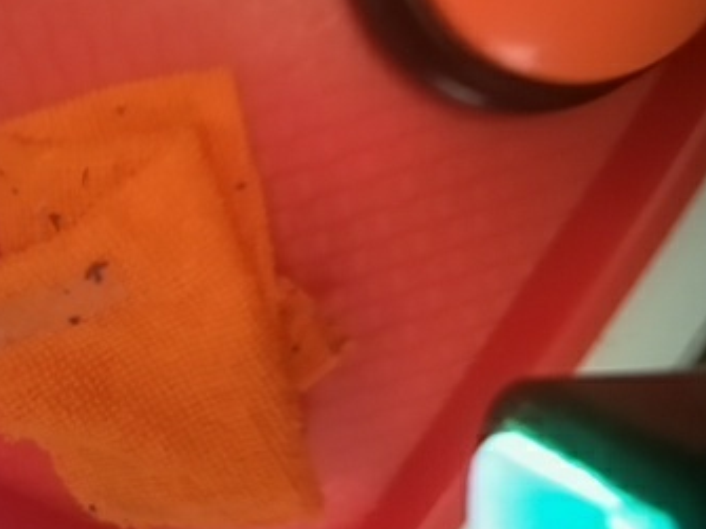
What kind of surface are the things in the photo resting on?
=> They are resting on a red, tray-like surface with a faint grid texture and a raised edge.
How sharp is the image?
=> Rather soft and blurry
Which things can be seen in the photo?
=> Orange cloth, orange-and-black round object, red tray, dark gripper part with a cyan glow
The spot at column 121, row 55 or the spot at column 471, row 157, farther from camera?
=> the spot at column 471, row 157
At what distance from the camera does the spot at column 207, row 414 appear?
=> 158 millimetres
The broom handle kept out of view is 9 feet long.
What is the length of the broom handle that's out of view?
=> The broom handle is 9 feet long.
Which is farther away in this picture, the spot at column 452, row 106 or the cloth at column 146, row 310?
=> the spot at column 452, row 106
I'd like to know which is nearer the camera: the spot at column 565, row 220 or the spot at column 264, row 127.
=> the spot at column 264, row 127
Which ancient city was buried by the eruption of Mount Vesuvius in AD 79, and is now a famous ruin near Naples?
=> The city was Pompeii.
